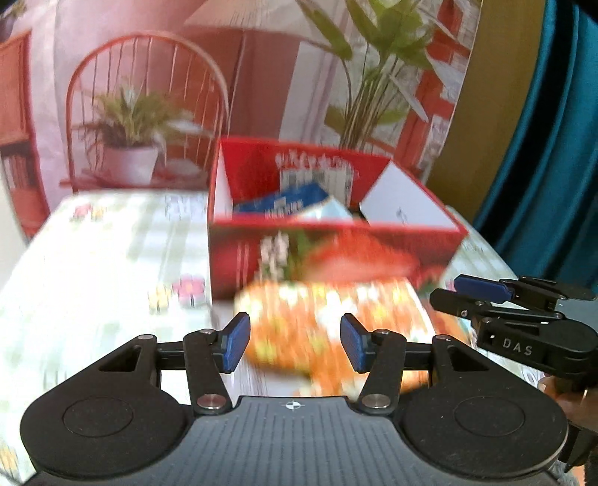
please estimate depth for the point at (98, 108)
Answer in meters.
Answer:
about 0.413 meters
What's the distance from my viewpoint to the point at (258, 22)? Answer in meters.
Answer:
about 0.371 meters
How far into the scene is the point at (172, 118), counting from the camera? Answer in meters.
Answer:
about 0.464 meters
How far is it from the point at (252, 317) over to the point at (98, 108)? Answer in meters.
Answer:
about 0.539 meters
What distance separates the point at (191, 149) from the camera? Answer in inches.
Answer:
about 20.4 inches
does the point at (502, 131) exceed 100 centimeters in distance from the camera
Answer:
no
